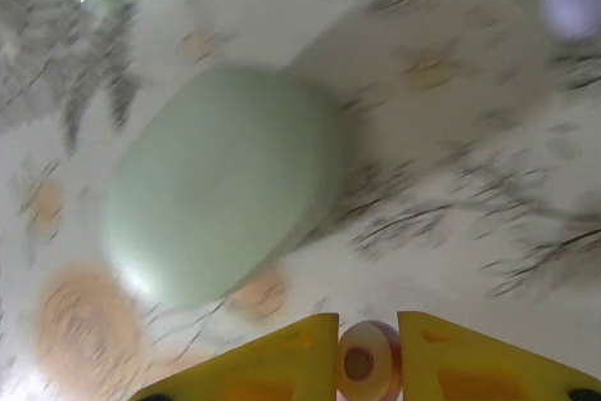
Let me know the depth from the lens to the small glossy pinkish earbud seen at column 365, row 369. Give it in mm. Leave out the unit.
87
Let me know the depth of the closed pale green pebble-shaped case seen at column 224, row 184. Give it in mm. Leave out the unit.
102
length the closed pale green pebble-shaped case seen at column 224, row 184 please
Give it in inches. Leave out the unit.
2.4
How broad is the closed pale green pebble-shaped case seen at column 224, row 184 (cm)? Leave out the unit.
4.1
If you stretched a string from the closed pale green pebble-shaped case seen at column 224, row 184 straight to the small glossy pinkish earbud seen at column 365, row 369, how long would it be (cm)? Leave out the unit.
4.5
